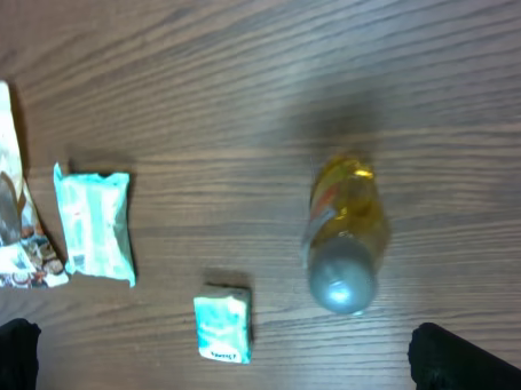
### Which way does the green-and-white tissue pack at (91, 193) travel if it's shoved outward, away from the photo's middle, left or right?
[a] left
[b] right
[a]

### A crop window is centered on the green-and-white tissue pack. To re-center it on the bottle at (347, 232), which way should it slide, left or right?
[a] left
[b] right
[b]

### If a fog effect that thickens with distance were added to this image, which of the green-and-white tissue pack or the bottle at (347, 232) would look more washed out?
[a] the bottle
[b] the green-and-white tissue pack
[b]

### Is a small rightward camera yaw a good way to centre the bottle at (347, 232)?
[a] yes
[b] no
[a]

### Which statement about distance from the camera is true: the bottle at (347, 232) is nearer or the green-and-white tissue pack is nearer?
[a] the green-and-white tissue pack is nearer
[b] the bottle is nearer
[b]

